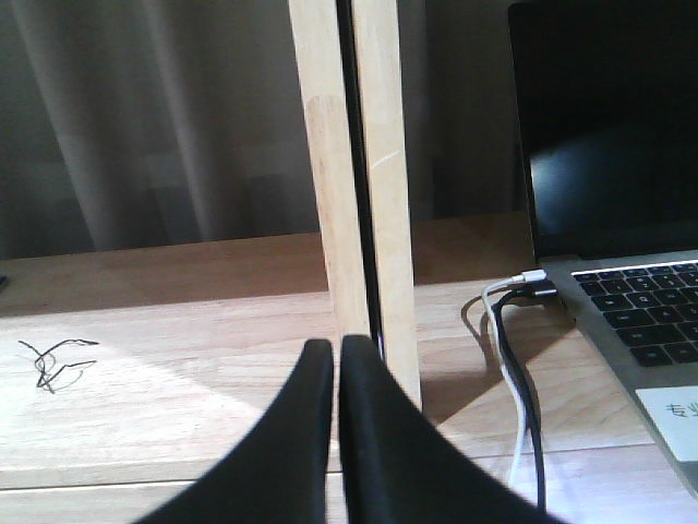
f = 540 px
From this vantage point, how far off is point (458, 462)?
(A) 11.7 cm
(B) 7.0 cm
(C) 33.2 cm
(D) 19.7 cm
B
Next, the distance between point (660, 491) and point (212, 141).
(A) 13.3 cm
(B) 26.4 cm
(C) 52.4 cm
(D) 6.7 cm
C
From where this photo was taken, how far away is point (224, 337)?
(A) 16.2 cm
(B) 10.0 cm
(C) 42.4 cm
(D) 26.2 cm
C
